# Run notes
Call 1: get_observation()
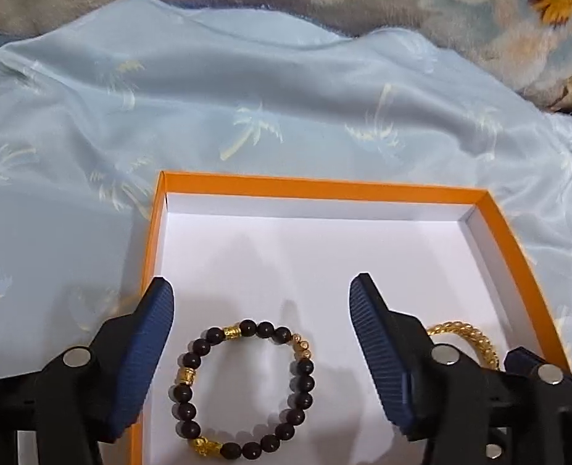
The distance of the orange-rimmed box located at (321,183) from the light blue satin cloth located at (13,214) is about 18cm.
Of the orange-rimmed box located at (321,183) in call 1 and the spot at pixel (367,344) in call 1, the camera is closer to the spot at pixel (367,344) in call 1.
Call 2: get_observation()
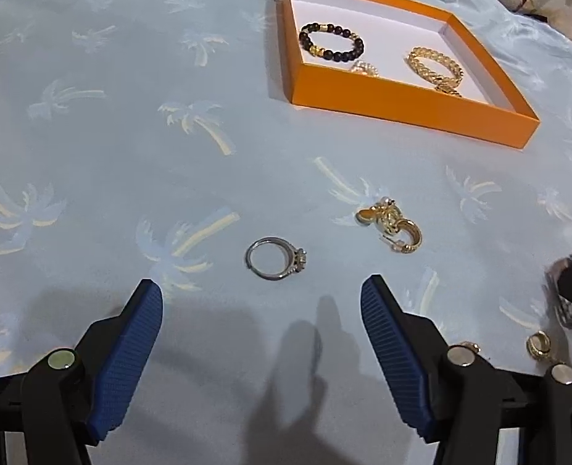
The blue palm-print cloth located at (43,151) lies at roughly 17cm from the camera.
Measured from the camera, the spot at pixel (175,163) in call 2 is 18cm away.
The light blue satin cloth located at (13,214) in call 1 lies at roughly 17cm from the camera.
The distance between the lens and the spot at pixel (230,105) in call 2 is 22cm.
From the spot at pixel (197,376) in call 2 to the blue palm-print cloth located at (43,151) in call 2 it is 14cm.
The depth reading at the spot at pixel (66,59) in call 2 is 22cm.
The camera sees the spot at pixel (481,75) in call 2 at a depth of 32cm.
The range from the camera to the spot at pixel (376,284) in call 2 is 11cm.
